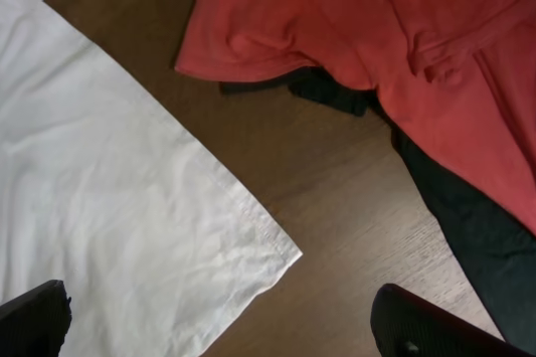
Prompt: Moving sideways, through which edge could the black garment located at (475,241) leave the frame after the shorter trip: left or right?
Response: Right.

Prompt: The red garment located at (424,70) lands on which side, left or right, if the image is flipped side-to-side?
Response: Left.

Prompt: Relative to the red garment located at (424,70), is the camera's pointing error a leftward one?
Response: Yes.

